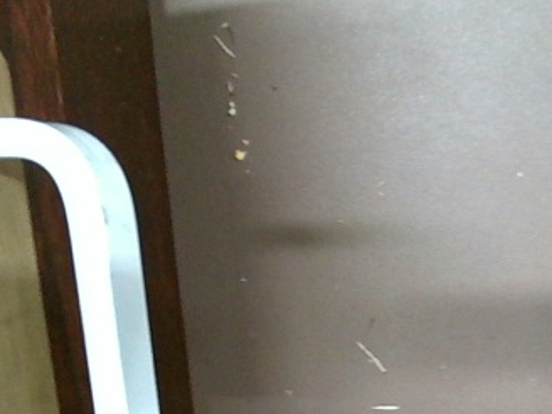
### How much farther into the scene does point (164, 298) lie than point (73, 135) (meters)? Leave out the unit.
0.131

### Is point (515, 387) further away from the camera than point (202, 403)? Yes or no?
no

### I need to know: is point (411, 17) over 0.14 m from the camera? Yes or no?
yes

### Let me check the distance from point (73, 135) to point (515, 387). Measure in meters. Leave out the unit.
0.192

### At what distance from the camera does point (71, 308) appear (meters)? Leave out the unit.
0.182

